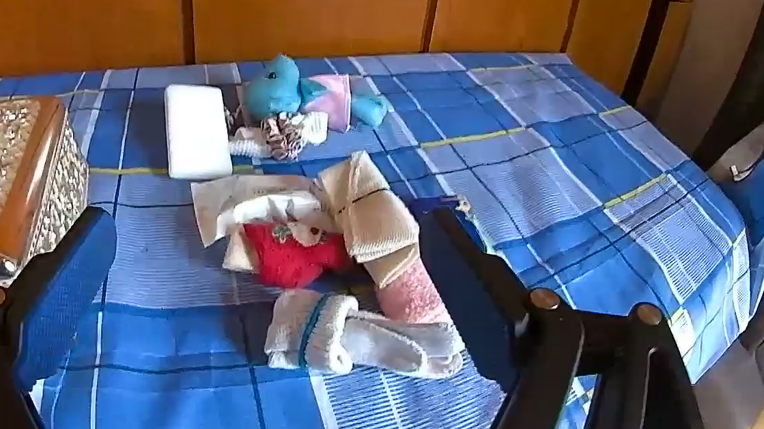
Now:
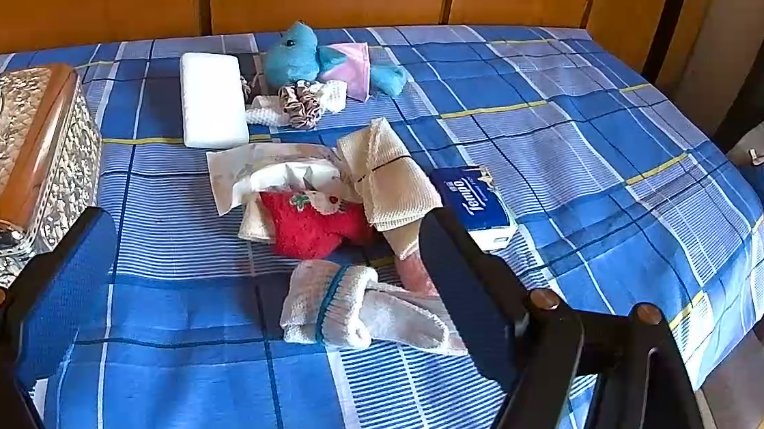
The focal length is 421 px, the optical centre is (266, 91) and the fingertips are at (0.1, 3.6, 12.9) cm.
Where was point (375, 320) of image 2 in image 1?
[356, 346]
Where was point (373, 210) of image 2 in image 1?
[352, 241]
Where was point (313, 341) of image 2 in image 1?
[297, 366]
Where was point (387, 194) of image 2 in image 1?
[367, 226]
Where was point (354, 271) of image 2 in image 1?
[335, 300]
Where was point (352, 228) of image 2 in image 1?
[333, 258]
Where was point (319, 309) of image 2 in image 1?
[301, 336]
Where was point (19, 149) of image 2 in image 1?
[11, 183]
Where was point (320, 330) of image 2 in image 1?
[303, 356]
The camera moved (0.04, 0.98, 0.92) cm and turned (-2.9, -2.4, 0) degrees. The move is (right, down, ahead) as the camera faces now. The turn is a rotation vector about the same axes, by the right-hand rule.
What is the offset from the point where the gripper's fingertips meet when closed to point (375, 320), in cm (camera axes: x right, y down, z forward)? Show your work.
In image 1: (356, 346)
Lens distortion: too large to triangulate
Depth ≈ 19.6 cm
Right of the camera ≈ 5.9 cm
Down from the camera ≈ 12.3 cm
Offset = (right, down, depth) - fingertips = (5.9, 12.3, 19.6) - (0.1, 3.6, 12.9) = (5.8, 8.7, 6.7) cm
Would closing now pinch that exact spot? no
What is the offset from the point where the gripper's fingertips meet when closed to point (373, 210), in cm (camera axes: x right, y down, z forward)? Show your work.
In image 1: (352, 241)
Lens distortion: small
Corrected for the turn = (352, 241) rotated by (2.9, 2.4, 0) degrees = (369, 219)
Disparity in y = 219 - 210 = 9 px, too small to triangulate
Depth ≈ 24.0 cm
Right of the camera ≈ 6.4 cm
Down from the camera ≈ 7.1 cm
Offset = (right, down, depth) - fingertips = (6.4, 7.1, 24.0) - (0.1, 3.6, 12.9) = (6.3, 3.5, 11.1) cm
Would closing now pinch that exact spot? no
